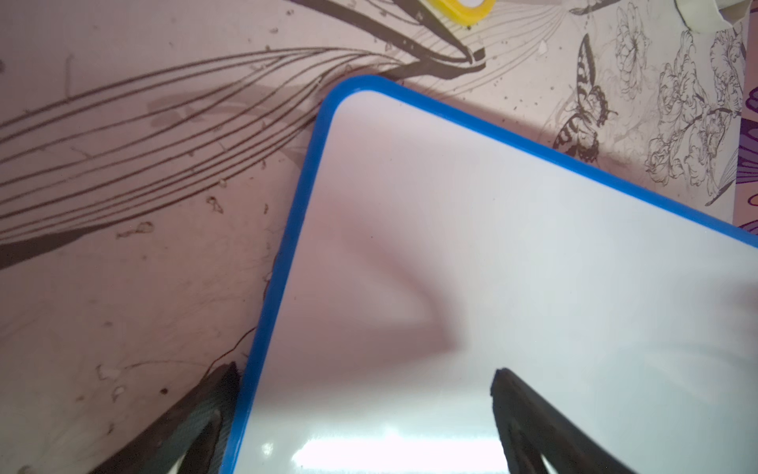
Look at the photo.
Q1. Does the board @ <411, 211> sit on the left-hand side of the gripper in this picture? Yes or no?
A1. no

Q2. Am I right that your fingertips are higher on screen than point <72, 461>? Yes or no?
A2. Yes.

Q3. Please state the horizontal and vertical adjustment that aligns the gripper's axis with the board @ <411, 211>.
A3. To center the board @ <411, 211> on the tool axis, the gripper moves 1.9 cm right and 4.3 cm up.

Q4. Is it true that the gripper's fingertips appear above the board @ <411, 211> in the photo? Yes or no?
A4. No.

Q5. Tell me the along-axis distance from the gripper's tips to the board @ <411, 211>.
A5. The fingertips would come level with the board @ <411, 211> after a forward move of 4.5 cm.

